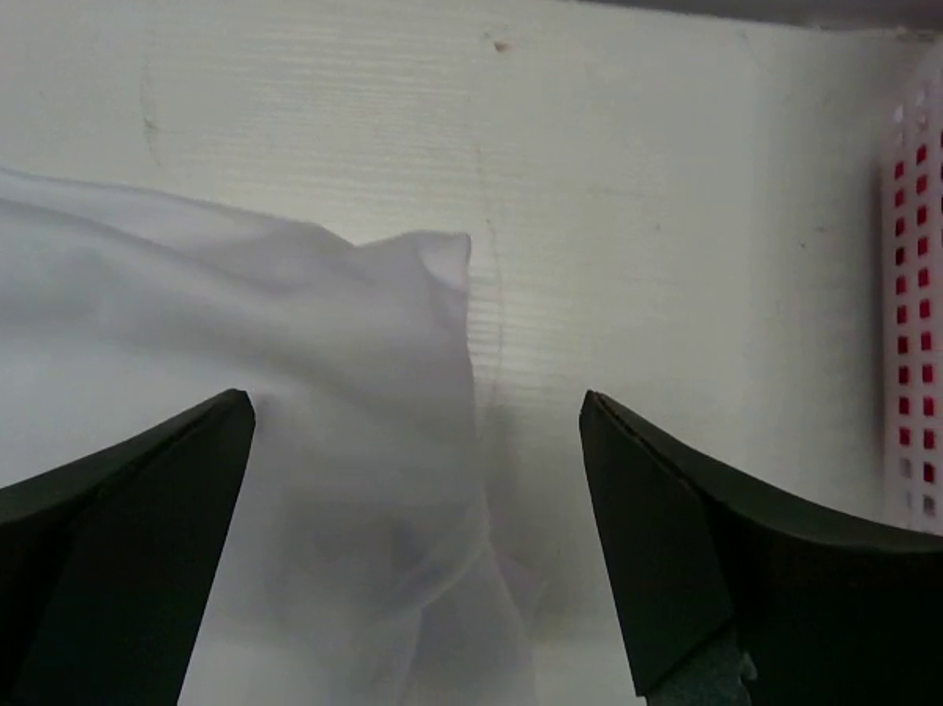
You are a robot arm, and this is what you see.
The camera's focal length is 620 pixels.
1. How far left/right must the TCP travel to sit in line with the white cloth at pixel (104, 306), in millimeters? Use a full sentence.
The left/right displacement of the white cloth at pixel (104, 306) relative to the tool tip is 105 millimeters to the left.
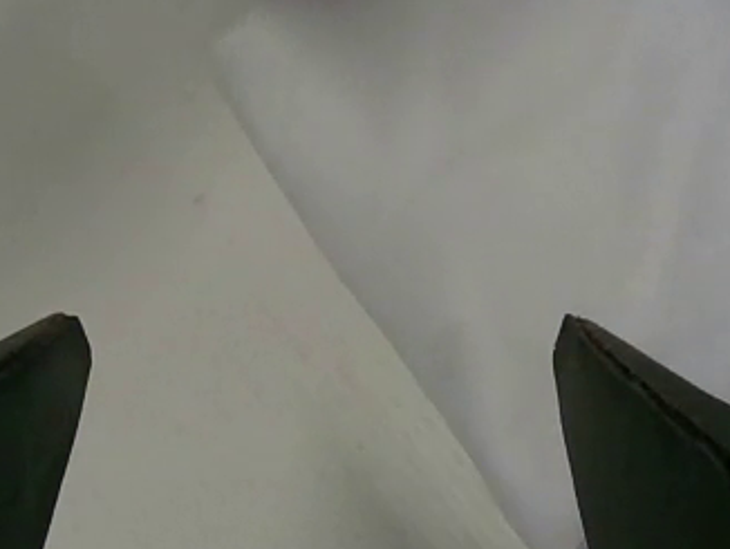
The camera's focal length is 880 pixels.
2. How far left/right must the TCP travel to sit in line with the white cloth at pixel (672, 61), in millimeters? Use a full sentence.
The left/right displacement of the white cloth at pixel (672, 61) relative to the tool tip is 106 millimeters to the right.
